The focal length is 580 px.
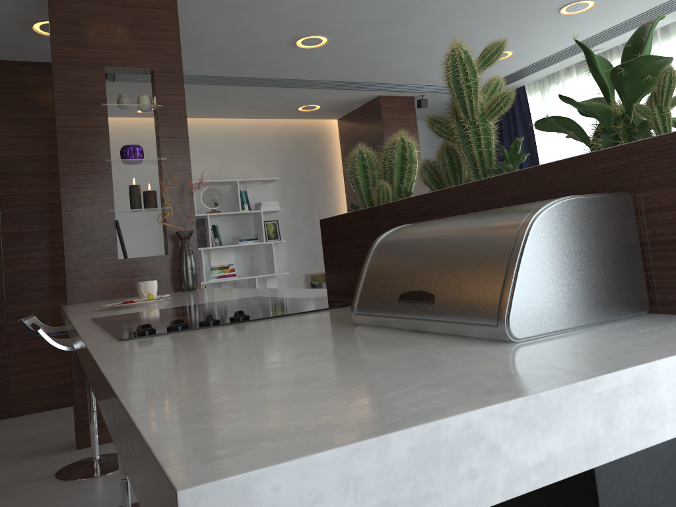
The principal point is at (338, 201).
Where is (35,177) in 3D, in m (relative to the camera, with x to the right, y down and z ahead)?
(-2.21, -0.17, 4.27)

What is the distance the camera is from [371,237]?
1264 millimetres

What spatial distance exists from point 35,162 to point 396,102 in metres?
3.68

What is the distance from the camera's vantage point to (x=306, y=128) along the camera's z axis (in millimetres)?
7218

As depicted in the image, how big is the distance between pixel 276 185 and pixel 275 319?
588 centimetres

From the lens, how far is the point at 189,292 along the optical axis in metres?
3.00

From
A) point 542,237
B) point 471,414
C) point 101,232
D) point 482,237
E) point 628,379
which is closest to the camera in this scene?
point 471,414

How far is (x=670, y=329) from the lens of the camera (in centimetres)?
57

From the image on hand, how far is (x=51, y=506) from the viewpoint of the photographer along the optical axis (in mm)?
2327

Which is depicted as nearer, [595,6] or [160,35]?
[160,35]

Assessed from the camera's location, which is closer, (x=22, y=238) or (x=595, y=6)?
(x=22, y=238)

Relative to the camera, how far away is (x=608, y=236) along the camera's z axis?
2.18ft

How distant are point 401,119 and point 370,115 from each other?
36 centimetres

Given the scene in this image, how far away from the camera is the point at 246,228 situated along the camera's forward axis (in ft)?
22.0

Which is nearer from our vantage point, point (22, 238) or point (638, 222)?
point (638, 222)

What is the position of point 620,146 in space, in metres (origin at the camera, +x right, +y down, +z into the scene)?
(0.34, -0.07, 0.71)

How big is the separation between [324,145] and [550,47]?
9.72 feet

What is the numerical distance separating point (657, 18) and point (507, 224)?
0.40 meters

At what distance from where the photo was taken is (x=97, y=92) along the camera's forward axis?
335 cm

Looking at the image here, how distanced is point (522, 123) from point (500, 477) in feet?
22.2

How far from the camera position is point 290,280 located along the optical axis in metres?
6.87

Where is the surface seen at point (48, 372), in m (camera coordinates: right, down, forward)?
(-2.06, 1.22, 4.15)

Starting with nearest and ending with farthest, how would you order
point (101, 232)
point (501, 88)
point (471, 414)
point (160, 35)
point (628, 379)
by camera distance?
point (471, 414), point (628, 379), point (501, 88), point (101, 232), point (160, 35)
